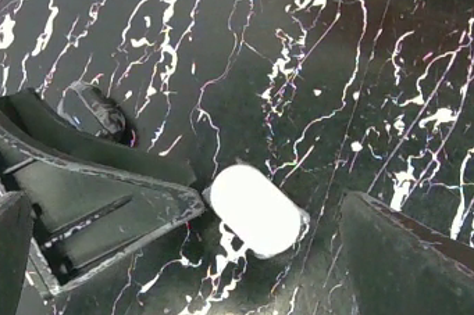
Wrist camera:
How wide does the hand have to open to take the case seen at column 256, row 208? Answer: Probably around 4.1 centimeters.
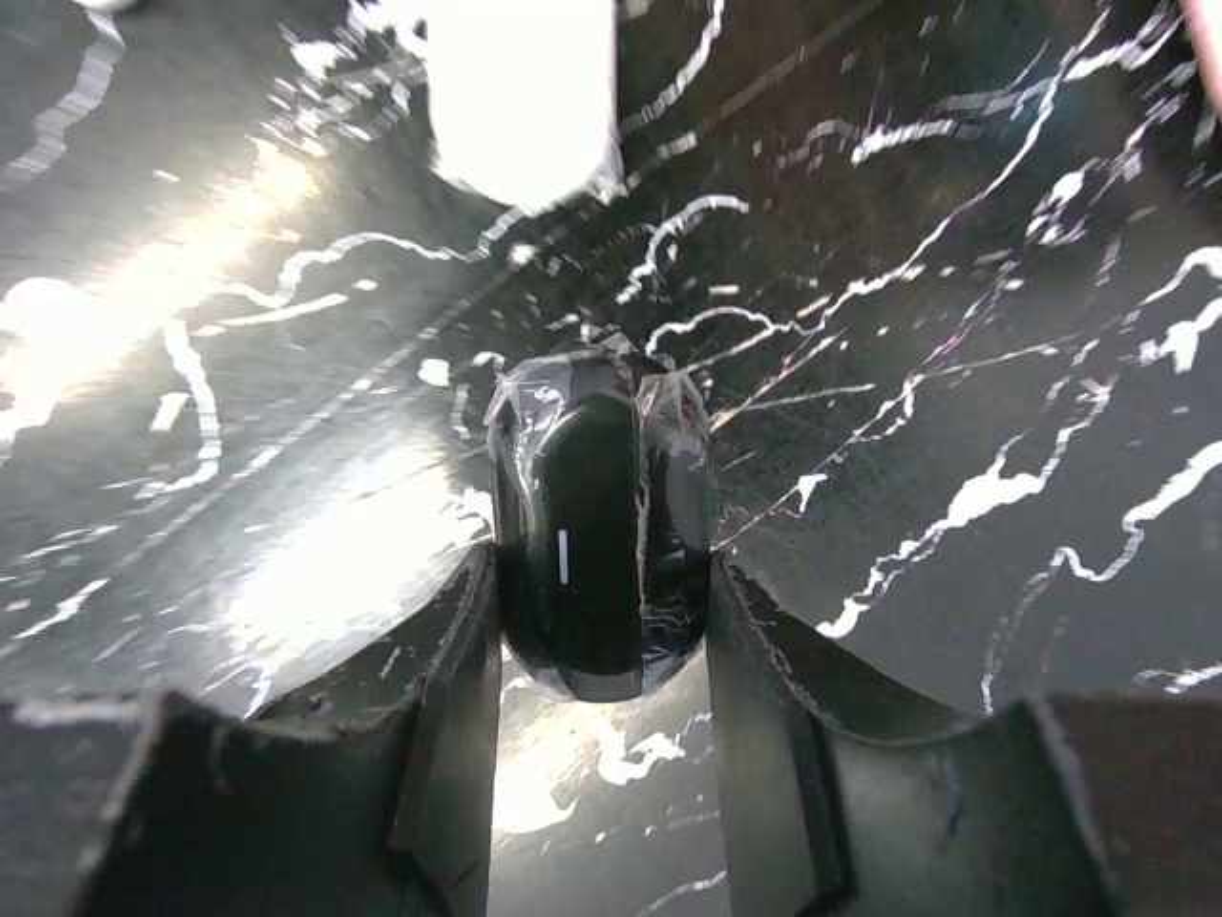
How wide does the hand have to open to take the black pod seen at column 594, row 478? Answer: Probably around 3.9 centimeters.
